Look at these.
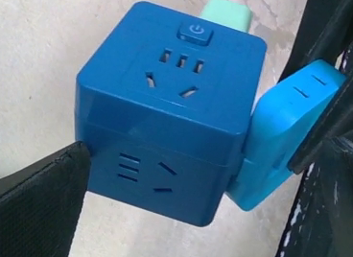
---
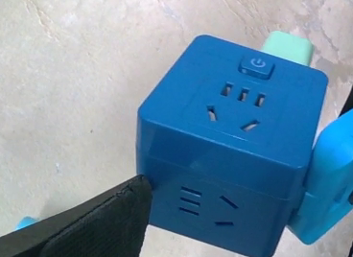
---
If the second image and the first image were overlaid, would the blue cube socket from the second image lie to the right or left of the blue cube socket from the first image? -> Right.
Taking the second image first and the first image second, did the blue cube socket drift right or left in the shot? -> Left.
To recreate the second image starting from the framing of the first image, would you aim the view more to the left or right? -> Left.
